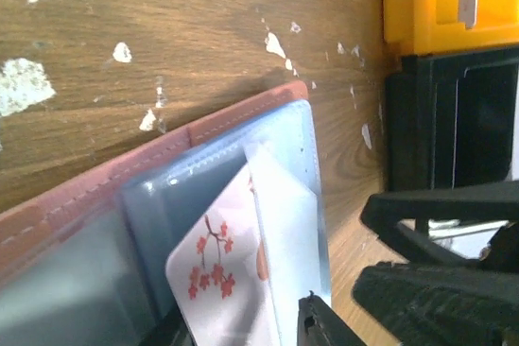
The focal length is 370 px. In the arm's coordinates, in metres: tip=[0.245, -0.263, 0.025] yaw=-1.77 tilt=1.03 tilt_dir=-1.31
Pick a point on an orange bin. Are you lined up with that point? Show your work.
Orange bin: at (422, 25)
Spot straight below the gripper: (244, 318)
Error right in the image ≈ 0.157 m
Error up in the image ≈ 0.120 m
Image right, in the arm's axes = (cos(yaw), sin(yaw)) = (cos(-1.77), sin(-1.77)) = (-0.198, -0.980)
Image up, in the arm's axes = (-sin(yaw), cos(yaw)) = (0.980, -0.198)
Move = error right × image right + error up × image up = 0.157 × (-0.198, -0.980) + 0.120 × (0.980, -0.198) = (0.087, -0.178) m
Target = tip + move = (0.245, -0.263) + (0.087, -0.178) = (0.332, -0.441) m
Length of the move = √(0.087² + (-0.178)²) = 0.198 m
Lined up (within 0.02 m)? 0.198 ≥ 0.02, so no
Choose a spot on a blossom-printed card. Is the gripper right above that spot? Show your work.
Blossom-printed card: at (217, 266)
Spot straight below the gripper: (244, 318)
Error right in the image ≈ -0.010 m
Error up in the image ≈ 0.016 m
Image right, in the arm's axes = (cos(yaw), sin(yaw)) = (cos(-1.77), sin(-1.77)) = (-0.198, -0.980)
Image up, in the arm's axes = (-sin(yaw), cos(yaw)) = (0.980, -0.198)
Move = error right × image right + error up × image up = -0.010 × (-0.198, -0.980) + 0.016 × (0.980, -0.198) = (0.018, 0.007) m
Target = tip + move = (0.245, -0.263) + (0.018, 0.007) = (0.263, -0.256) m
Length of the move = √(0.018² + 0.007²) = 0.019 m
Lined up (within 0.02 m)? 0.019 < 0.02, so yes
